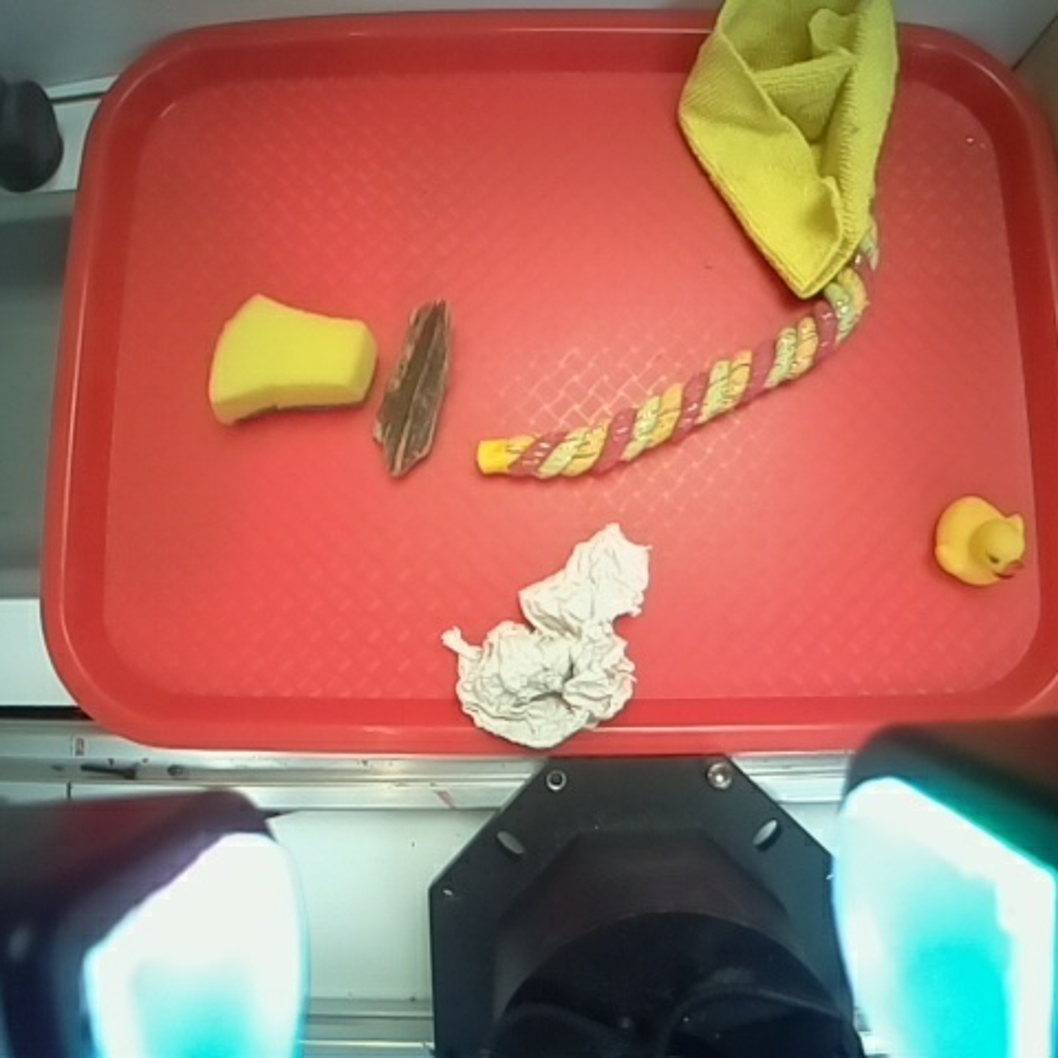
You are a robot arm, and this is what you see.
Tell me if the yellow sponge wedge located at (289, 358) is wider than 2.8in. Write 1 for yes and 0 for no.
0
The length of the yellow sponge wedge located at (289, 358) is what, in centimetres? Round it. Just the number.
6
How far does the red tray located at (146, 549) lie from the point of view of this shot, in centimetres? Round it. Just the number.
29
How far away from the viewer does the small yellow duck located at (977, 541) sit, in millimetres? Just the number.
276
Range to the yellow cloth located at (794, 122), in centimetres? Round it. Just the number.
30
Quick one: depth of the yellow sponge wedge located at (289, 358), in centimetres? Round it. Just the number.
27
